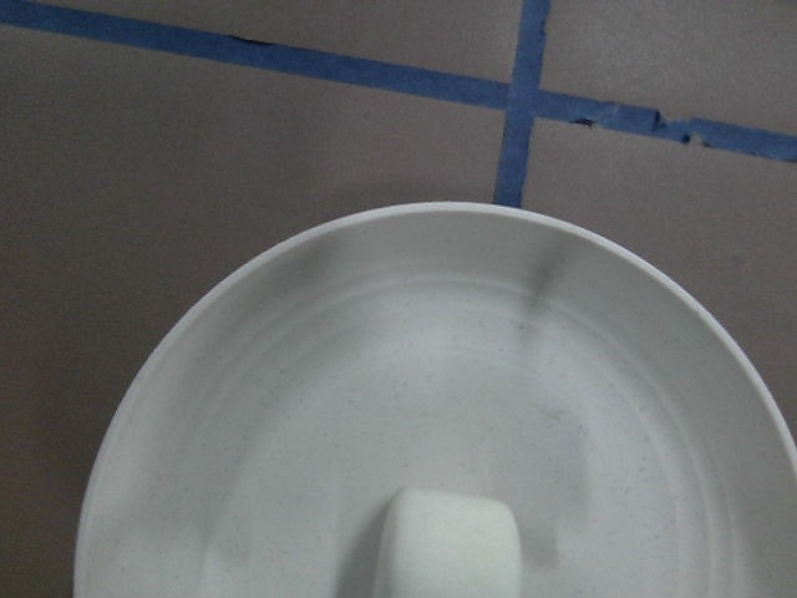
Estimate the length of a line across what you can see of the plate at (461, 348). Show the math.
Physical size ≈ 17.8 cm
Opposite edges: (123, 400), (772, 400)
Size in pixels = 772 − 123 = 649 px
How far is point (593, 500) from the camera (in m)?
0.178
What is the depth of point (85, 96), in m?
0.195
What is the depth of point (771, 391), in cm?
18.7
